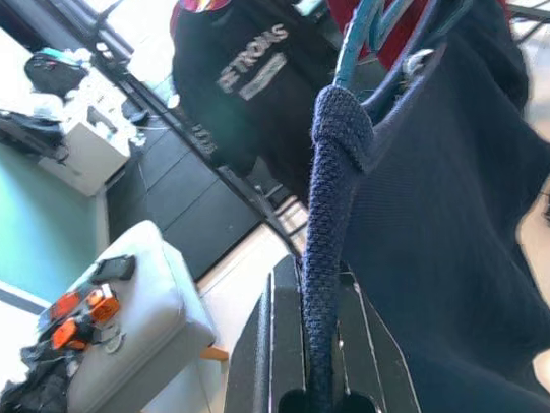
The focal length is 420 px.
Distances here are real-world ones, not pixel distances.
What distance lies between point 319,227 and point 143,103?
845 millimetres

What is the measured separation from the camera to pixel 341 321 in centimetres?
7.5

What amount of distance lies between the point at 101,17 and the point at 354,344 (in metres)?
0.911

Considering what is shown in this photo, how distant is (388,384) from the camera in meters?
0.066

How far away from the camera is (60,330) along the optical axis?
1.096m

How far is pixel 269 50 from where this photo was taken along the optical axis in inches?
34.65

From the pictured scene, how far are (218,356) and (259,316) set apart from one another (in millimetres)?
1262

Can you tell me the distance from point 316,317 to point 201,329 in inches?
44.79

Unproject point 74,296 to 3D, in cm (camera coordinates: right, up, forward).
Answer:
(-62.1, -27.9, 127.5)

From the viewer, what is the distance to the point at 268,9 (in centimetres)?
86.2

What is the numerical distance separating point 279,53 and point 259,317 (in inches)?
34.57

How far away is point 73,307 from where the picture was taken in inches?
49.55

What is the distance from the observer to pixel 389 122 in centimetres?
11.3

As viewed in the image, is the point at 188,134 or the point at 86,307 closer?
the point at 188,134

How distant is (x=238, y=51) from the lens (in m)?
0.863

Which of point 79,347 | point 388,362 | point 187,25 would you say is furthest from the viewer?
point 79,347

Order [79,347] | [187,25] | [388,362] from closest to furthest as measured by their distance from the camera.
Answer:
[388,362] → [187,25] → [79,347]

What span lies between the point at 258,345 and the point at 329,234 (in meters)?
0.025

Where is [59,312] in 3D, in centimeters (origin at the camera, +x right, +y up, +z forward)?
(-66.8, -33.0, 127.5)

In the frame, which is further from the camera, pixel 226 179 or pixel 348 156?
pixel 226 179

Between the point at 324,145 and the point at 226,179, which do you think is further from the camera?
the point at 226,179

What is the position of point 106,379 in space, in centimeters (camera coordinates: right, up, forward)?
(-42.7, -43.8, 103.6)

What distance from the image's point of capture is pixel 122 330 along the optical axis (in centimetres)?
107.6
